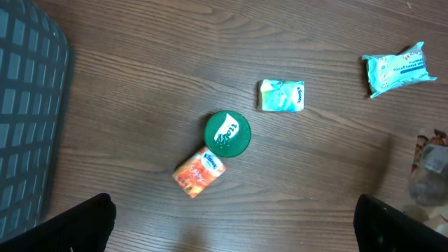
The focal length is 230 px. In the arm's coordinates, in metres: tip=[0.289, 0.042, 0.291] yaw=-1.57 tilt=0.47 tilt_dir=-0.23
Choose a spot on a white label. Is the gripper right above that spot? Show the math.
White label: pixel (211, 161)
Spot straight below the gripper: (204, 146)
Gap right in the picture ≈ 0.011 m
Gap up in the picture ≈ -0.024 m
Picture right, in the arm's axes = (cos(yaw), sin(yaw)) = (cos(-1.57), sin(-1.57)) = (0.001, -1.000)
Picture up, in the arm's axes = (-sin(yaw), cos(yaw)) = (1.000, 0.001)
Move = gap right × picture right + gap up × picture up = 0.011 × (0.001, -1.000) + (-0.024) × (1.000, 0.001) = (-0.024, -0.011) m
Goal = tip + move = (0.289, 0.042) + (-0.024, -0.011) = (0.265, 0.031) m
Distance to move = √((-0.024)² + (-0.011)²) = 0.026 m
Lined up (within 0.02 m)? 0.026 ≥ 0.02, so no
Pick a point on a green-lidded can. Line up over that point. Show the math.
Green-lidded can: pixel (227, 134)
Spot straight below the gripper: (204, 146)
Gap right in the picture ≈ 0.029 m
Gap up in the picture ≈ 0.023 m
Picture right, in the arm's axes = (cos(yaw), sin(yaw)) = (cos(-1.57), sin(-1.57)) = (0.001, -1.000)
Picture up, in the arm's axes = (-sin(yaw), cos(yaw)) = (1.000, 0.001)
Move = gap right × picture right + gap up × picture up = 0.029 × (0.001, -1.000) + 0.023 × (1.000, 0.001) = (0.023, -0.029) m
Goal = tip + move = (0.289, 0.042) + (0.023, -0.029) = (0.312, 0.013) m
Distance to move = √(0.023² + (-0.029)²) = 0.037 m
Lined up before moving (within 0.02 m)? 0.037 ≥ 0.02, so no
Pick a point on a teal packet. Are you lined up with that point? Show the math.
Teal packet: pixel (395, 71)
Spot straight below the gripper: (204, 146)
Gap right in the picture ≈ 0.328 m
Gap up in the picture ≈ 0.133 m
Picture right, in the arm's axes = (cos(yaw), sin(yaw)) = (cos(-1.57), sin(-1.57)) = (0.001, -1.000)
Picture up, in the arm's axes = (-sin(yaw), cos(yaw)) = (1.000, 0.001)
Move = gap right × picture right + gap up × picture up = 0.328 × (0.001, -1.000) + 0.133 × (1.000, 0.001) = (0.133, -0.328) m
Goal = tip + move = (0.289, 0.042) + (0.133, -0.328) = (0.422, -0.286) m
Distance to move = √(0.133² + (-0.328)²) = 0.354 m
Lined up (within 0.02 m)? 0.354 ≥ 0.02, so no
